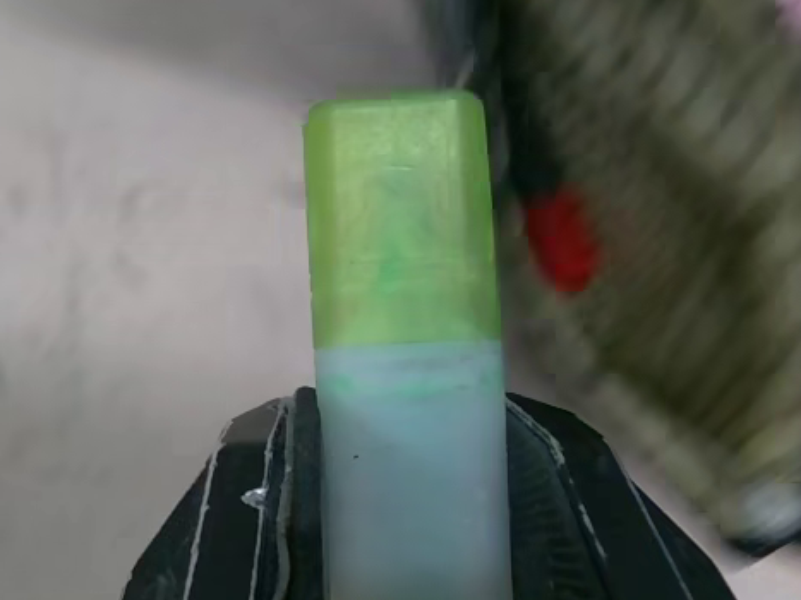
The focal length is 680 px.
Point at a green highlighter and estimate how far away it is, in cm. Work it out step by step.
Position in the image: (402, 252)
Edge pixels: (323, 432), (503, 423)
Size in pixels = √((503 − 323)² + (432 − 423)²) = 180 px
Physical size ≈ 2.2 cm
Distance = focal length × physical size / size in pixels = 680 × 2.2 / 180 = 8.3 cm
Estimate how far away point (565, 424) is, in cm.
8.3
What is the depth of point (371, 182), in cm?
8.4
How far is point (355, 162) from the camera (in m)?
0.084
